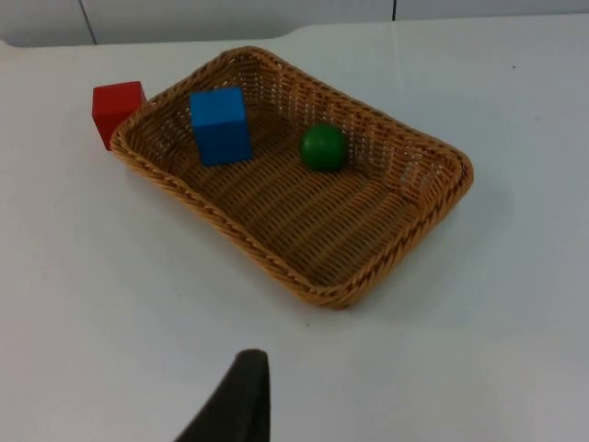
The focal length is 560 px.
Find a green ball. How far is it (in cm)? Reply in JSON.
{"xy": [324, 149], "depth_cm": 51.0}
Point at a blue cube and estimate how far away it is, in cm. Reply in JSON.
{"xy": [219, 122], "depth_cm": 50.5}
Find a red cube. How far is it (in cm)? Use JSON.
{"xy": [115, 101], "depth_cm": 56.8}
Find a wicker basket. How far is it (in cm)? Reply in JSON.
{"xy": [328, 234], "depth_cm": 48.4}
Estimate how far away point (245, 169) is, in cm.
53.9
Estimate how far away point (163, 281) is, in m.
0.482
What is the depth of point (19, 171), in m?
0.585
